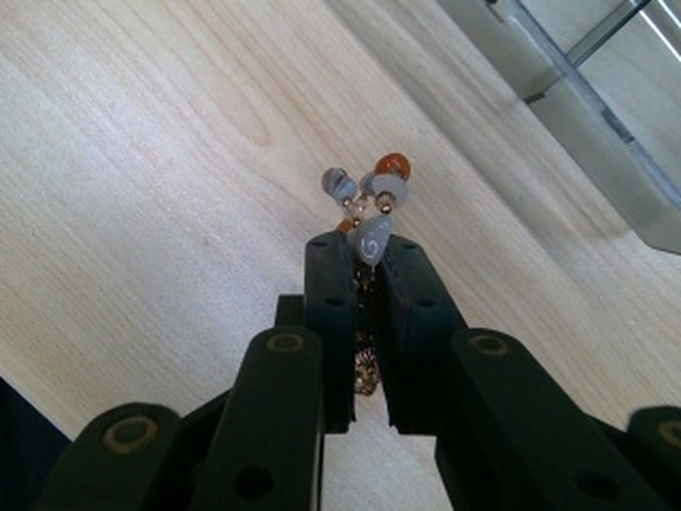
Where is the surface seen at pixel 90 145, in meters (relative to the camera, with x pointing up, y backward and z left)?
(0.038, -0.154, 0.086)

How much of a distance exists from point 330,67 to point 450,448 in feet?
0.397

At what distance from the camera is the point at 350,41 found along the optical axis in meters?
0.149

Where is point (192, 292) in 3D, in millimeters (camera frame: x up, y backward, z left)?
(-13, -162, 53)

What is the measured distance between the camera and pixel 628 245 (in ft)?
0.521

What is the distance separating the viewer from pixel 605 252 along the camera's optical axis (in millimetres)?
159

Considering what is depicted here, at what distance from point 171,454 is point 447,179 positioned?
12.5 centimetres

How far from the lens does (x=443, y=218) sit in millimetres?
157

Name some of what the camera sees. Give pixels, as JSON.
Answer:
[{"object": "beaded trinket", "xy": [362, 207]}]

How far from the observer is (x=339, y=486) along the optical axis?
0.175 meters

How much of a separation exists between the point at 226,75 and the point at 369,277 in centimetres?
9.2

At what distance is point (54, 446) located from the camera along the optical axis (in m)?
0.211

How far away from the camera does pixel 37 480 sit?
0.703 feet

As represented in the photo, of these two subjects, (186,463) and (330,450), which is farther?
(330,450)

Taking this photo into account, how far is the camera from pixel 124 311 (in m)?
0.163

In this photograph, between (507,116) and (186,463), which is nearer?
(186,463)
